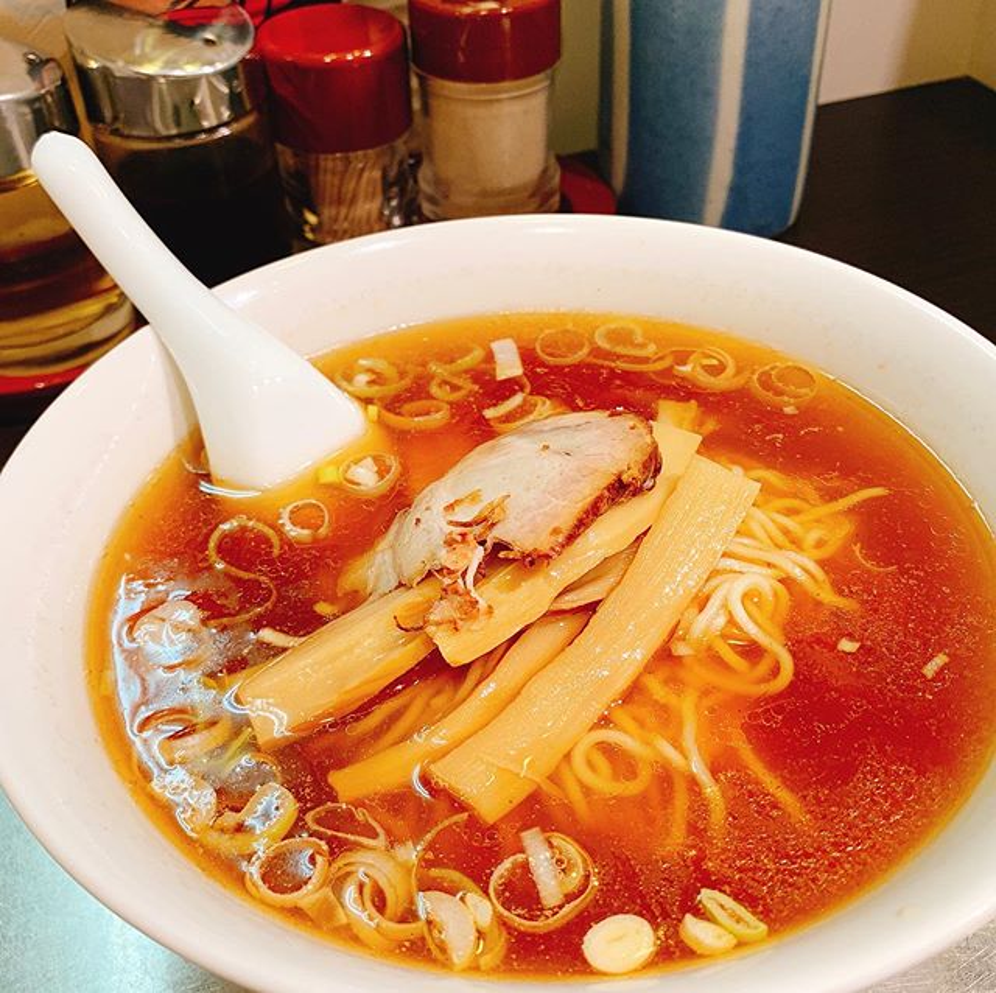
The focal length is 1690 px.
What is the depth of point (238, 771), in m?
0.319
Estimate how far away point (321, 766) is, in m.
0.320
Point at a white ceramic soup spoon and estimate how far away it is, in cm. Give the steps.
Location: (203, 335)
Edge pixels: (38, 142), (312, 463)
Size in pixels = √((312 - 38)² + (463 - 142)²) = 422 px
Actual size ≈ 9.5 cm
Distance from the camera = focal length × actual size / size in pixels = 1690 × 9.5 / 422 = 38.0 cm
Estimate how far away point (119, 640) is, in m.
0.343
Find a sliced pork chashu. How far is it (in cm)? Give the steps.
Location: (519, 498)
Edge pixels: (366, 573), (649, 433)
Size in pixels = √((649 - 366)² + (573 - 433)²) = 316 px
Actual size ≈ 6.3 cm
Distance from the camera = focal length × actual size / size in pixels = 1690 × 6.3 / 316 = 33.7 cm
